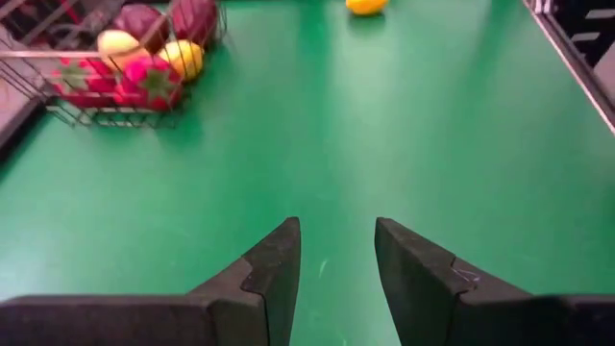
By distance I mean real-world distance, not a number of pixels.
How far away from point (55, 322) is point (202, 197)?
1.015ft

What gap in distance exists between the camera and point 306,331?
24.8cm

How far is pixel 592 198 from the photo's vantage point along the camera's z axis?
0.288 m

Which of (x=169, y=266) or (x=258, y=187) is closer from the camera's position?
(x=169, y=266)

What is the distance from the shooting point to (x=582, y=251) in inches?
10.29

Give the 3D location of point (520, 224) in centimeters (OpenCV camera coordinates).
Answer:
(19.1, 4.4, 28.1)

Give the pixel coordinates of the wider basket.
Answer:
[58,106]

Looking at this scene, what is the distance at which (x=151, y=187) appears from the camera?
34.8 centimetres

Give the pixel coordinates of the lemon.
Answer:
(366, 7)

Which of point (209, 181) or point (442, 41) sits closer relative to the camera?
point (209, 181)

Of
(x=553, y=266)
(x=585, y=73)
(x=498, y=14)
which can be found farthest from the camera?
(x=498, y=14)

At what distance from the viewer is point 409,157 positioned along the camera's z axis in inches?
13.21

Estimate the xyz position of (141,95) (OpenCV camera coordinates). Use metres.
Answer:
(-0.209, -0.100, 0.383)

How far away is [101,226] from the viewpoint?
1.065 feet

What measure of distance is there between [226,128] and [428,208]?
0.832ft

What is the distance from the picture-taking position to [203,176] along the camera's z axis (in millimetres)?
349

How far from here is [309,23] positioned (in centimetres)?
51.6

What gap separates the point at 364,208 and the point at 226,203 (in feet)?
0.468

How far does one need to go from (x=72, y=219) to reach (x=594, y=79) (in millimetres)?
632
